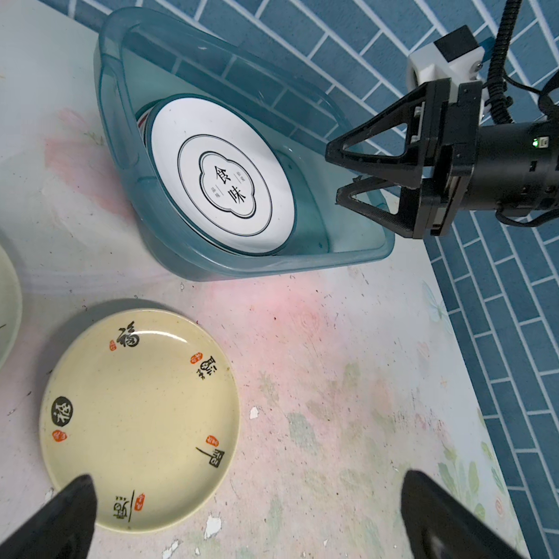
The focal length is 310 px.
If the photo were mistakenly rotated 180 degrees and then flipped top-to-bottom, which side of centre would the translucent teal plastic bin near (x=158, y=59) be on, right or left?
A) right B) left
A

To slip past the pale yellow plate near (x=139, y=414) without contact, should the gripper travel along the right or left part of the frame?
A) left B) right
B

